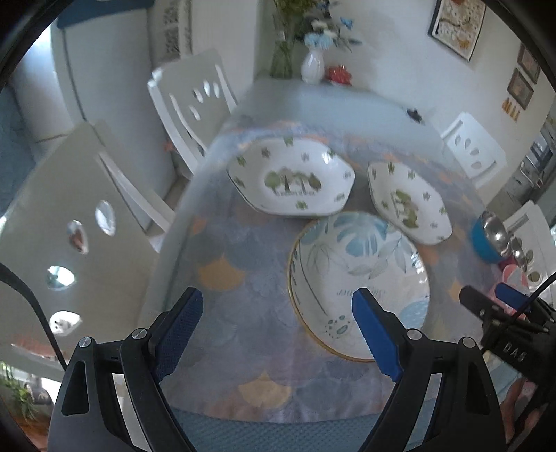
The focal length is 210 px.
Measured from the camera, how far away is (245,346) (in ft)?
0.641

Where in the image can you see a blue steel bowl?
(490, 236)

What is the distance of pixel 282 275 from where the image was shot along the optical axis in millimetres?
242

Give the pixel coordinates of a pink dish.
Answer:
(512,278)

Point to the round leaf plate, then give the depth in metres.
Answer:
[358, 278], 0.249 metres

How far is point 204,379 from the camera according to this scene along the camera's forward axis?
17.0 cm

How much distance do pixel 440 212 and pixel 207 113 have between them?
57.7 centimetres

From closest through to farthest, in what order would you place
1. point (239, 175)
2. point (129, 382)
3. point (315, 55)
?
1. point (129, 382)
2. point (239, 175)
3. point (315, 55)

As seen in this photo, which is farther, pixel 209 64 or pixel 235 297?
pixel 209 64

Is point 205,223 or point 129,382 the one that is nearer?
point 129,382

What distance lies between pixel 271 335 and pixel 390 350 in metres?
0.162

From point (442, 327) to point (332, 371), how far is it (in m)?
0.185

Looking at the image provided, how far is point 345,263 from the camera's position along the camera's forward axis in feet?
0.847

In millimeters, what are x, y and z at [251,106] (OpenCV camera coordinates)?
(-62, -317, 470)

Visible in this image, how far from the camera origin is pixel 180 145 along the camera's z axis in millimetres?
380

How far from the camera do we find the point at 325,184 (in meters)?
0.332

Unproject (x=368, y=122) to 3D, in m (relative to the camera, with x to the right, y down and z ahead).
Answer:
(0.261, -0.306, 0.503)

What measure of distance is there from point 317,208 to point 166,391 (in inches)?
11.87

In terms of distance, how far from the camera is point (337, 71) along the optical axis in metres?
0.627

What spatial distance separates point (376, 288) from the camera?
0.797ft
